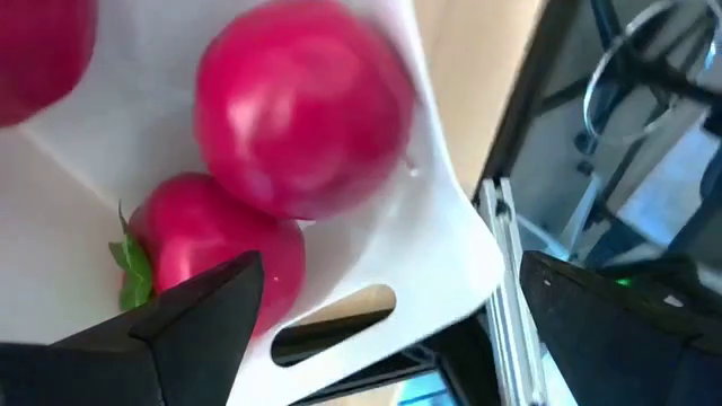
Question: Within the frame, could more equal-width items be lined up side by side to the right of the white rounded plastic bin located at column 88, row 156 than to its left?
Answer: Yes

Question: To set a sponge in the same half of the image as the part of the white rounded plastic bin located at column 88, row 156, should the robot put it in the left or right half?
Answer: Left

